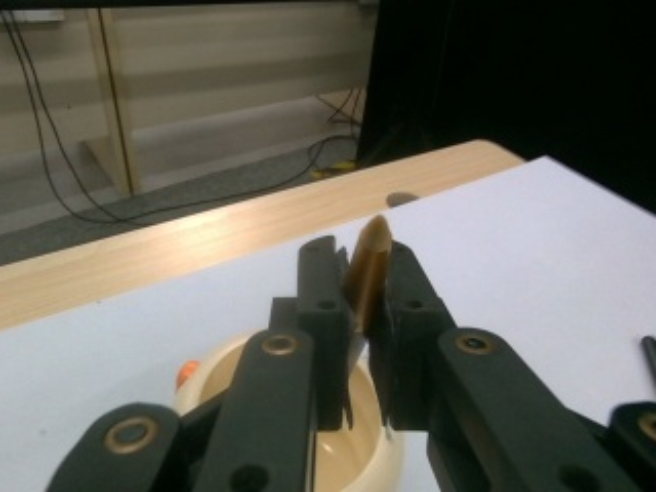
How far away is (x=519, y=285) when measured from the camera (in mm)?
421

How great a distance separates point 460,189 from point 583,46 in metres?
0.77

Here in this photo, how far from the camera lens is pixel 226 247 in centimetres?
43.5

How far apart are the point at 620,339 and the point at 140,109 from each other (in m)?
1.40

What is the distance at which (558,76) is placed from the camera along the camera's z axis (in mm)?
1117

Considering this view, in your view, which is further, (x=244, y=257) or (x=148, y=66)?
(x=148, y=66)

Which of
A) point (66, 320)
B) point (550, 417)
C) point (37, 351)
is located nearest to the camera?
point (550, 417)

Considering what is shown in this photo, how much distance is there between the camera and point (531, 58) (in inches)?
45.89

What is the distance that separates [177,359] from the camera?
1.003 ft

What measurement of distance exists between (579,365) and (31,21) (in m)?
1.33

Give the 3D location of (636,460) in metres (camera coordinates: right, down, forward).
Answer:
(0.038, 0.026, 0.055)

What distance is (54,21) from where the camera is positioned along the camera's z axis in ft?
3.56

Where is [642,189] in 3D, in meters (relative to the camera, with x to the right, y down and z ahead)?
(0.699, -0.125, 1.011)

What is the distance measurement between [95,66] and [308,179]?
85.7 cm

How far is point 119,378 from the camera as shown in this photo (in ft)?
0.95

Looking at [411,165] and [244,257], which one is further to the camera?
[411,165]

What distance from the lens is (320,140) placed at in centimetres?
207.3

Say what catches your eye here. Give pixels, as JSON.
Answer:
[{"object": "tan tuft", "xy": [367, 269]}]
